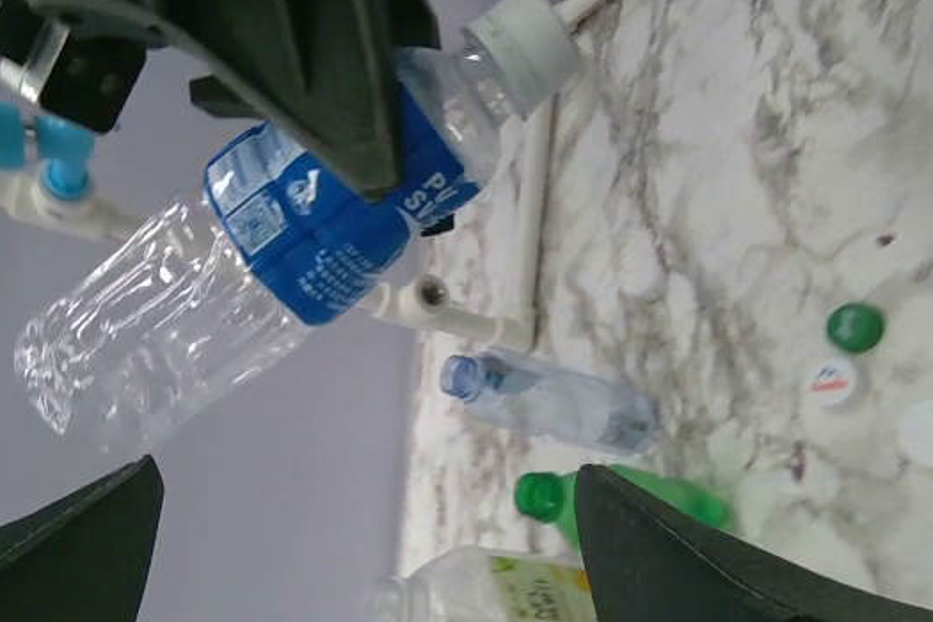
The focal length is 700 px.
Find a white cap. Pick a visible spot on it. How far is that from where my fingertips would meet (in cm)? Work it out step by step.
Where the fingertips would meet: pixel (367, 482), depth ≈ 14.9 cm
White cap: pixel (532, 48), depth ≈ 19.2 cm
Ahead = object depth - fingertip depth = 19.2 - 14.9 = 4.3 cm
Right of the fingertips ≈ 4.4 cm
Down from the fingertips ≈ -11.5 cm
Distance = sqrt(ahead^2 + right^2 + down^2) = sqrt(4.3^2 + 4.4^2 + (-11.5)^2) = 13.0 cm
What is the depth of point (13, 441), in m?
0.684
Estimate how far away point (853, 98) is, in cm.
46.3
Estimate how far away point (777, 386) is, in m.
0.468
